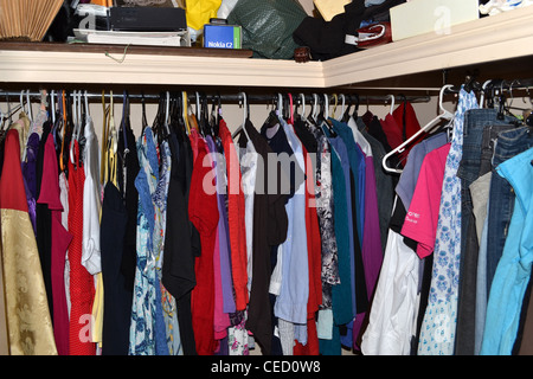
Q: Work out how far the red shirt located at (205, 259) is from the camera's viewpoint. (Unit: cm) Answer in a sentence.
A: From the lens, the red shirt located at (205, 259) is about 241.3 centimeters away.
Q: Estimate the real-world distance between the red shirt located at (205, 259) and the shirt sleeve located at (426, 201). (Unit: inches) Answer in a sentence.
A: The distance from the red shirt located at (205, 259) to the shirt sleeve located at (426, 201) is 29.1 inches.
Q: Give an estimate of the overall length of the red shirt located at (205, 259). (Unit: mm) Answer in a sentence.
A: The longest measurement of the red shirt located at (205, 259) is around 696 millimeters.
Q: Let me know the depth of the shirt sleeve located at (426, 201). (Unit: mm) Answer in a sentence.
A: The camera sees the shirt sleeve located at (426, 201) at a depth of 2126 millimeters.
